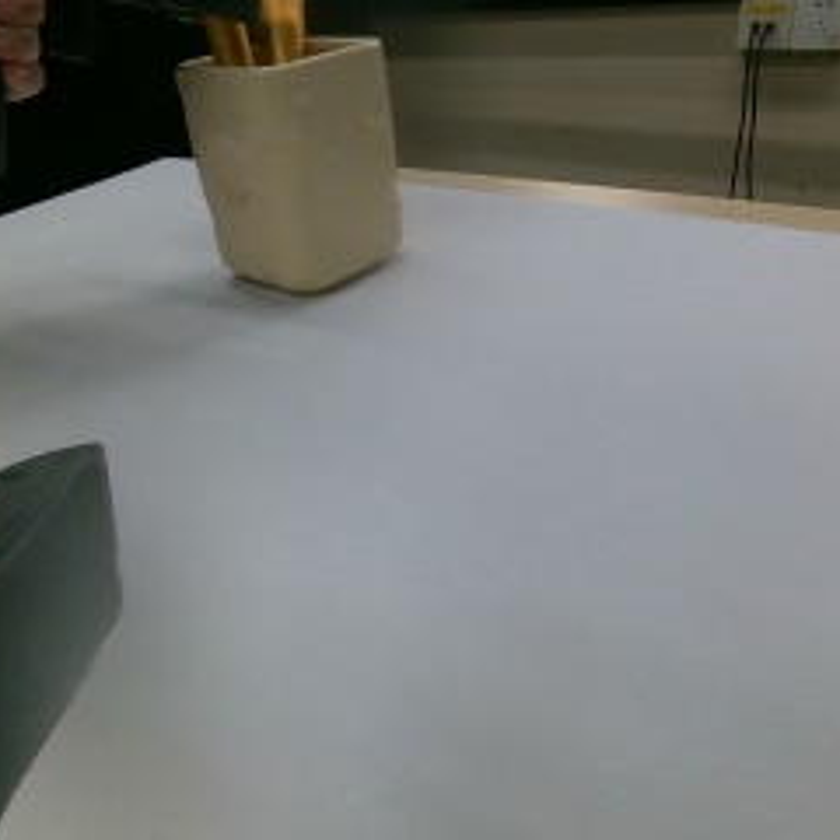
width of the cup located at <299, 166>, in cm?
About 9.8 cm
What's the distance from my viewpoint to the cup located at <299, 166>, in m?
About 0.346 m
